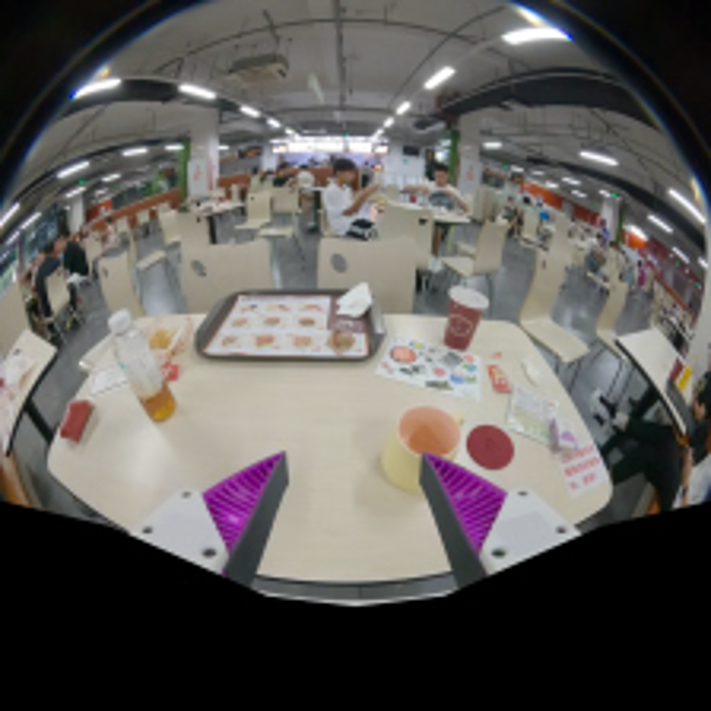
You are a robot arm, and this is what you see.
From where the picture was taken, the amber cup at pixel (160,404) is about 38.0 centimeters away.
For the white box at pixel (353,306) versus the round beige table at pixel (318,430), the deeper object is the white box.
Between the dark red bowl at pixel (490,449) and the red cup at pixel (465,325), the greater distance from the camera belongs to the red cup.
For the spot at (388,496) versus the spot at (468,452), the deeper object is the spot at (468,452).
